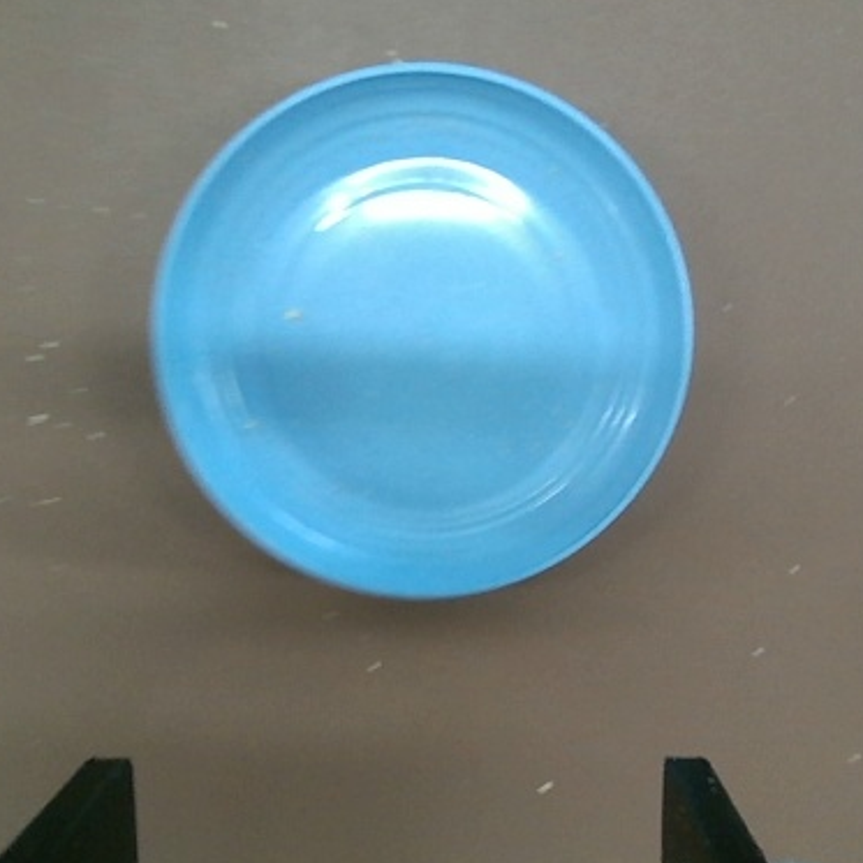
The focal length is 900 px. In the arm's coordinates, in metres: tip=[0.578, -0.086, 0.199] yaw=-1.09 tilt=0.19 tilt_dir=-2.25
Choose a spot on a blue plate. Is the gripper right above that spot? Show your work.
Blue plate: pixel (422, 301)
Spot straight below the gripper: (392, 462)
Offset right in the picture ≈ 0.014 m
Offset up in the picture ≈ 0.063 m
Picture right, in the arm's axes = (cos(yaw), sin(yaw)) = (cos(-1.09), sin(-1.09)) = (0.462, -0.887)
Picture up, in the arm's axes = (-sin(yaw), cos(yaw)) = (0.887, 0.462)
Move = offset right · picture right + offset up · picture up = 0.014 · (0.462, -0.887) + 0.063 · (0.887, 0.462) = (0.062, 0.017) m
New position = tip + move = (0.578, -0.086) + (0.062, 0.017) = (0.640, -0.069) m
Distance to move = √(0.062² + 0.017²) = 0.064 m
Lined up (within 0.02 m)? 0.064 ≥ 0.02, so no
